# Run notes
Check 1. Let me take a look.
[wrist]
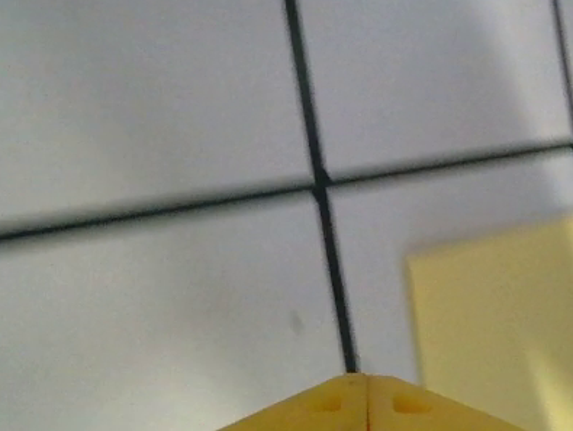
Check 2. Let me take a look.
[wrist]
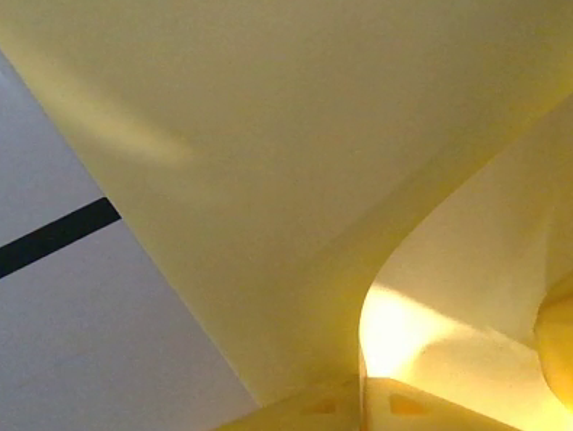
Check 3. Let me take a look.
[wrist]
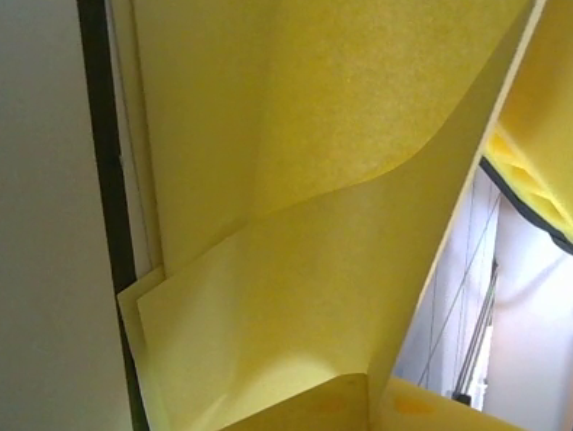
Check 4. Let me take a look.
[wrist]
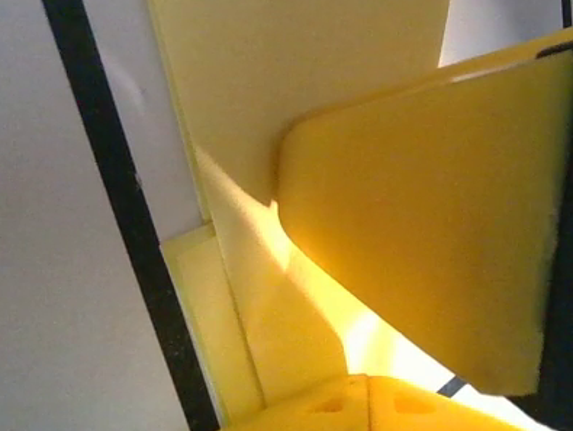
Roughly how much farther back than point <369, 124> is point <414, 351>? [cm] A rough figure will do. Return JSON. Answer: {"estimate_cm": 4}
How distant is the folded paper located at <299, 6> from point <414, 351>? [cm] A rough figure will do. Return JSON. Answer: {"estimate_cm": 6}
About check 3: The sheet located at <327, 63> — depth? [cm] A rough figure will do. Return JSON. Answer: {"estimate_cm": 8}
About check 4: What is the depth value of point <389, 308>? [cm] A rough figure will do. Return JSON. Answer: {"estimate_cm": 6}
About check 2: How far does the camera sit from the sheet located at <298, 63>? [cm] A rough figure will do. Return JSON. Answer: {"estimate_cm": 9}
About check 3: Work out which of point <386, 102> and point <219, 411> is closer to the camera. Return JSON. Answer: {"estimate": "point <386, 102>"}
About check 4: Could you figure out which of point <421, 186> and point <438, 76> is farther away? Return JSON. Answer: {"estimate": "point <438, 76>"}
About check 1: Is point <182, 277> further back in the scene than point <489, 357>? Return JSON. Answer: {"estimate": false}
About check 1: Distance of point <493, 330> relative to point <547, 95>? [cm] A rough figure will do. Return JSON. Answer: {"estimate_cm": 8}
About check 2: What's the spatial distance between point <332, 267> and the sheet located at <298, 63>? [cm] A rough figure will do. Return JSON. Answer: {"estimate_cm": 3}
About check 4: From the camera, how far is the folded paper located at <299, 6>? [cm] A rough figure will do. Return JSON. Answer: {"estimate_cm": 8}
